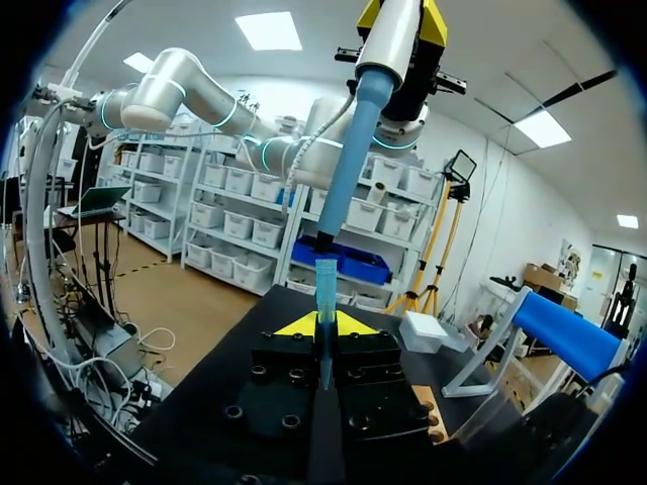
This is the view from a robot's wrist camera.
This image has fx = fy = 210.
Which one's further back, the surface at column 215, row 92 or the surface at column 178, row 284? the surface at column 178, row 284
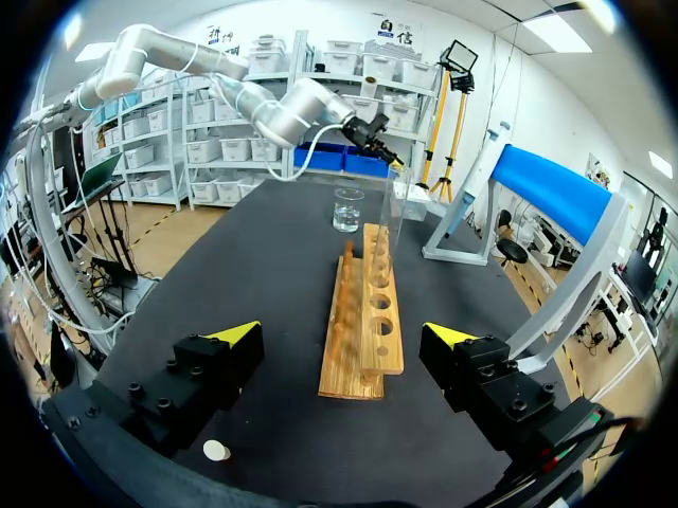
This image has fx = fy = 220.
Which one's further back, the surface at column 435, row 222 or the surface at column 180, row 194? the surface at column 180, row 194
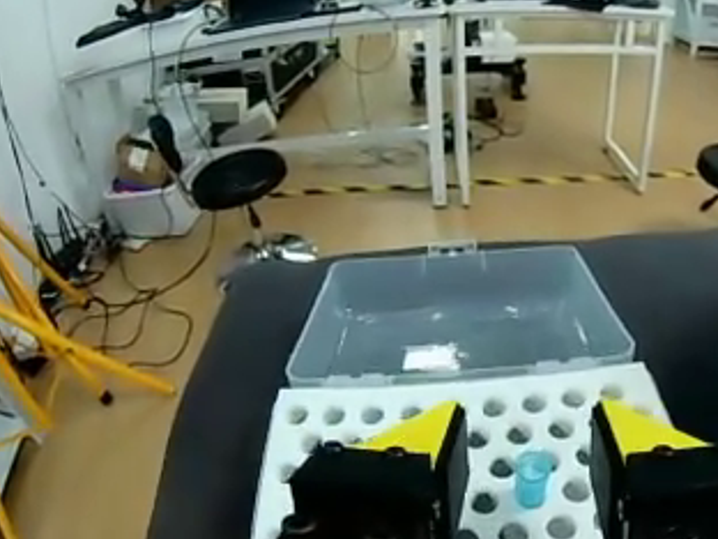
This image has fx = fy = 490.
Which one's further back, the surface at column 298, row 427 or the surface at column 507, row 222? the surface at column 507, row 222
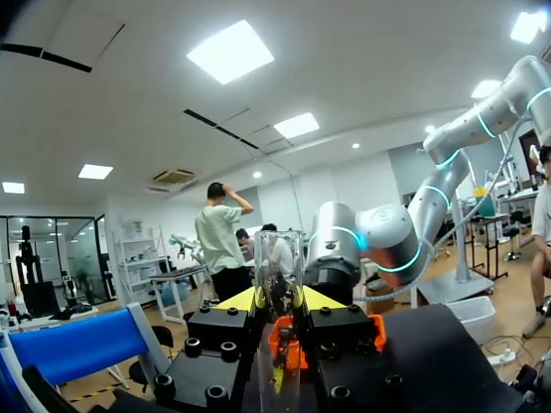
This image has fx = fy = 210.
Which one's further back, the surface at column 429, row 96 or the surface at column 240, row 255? the surface at column 429, row 96
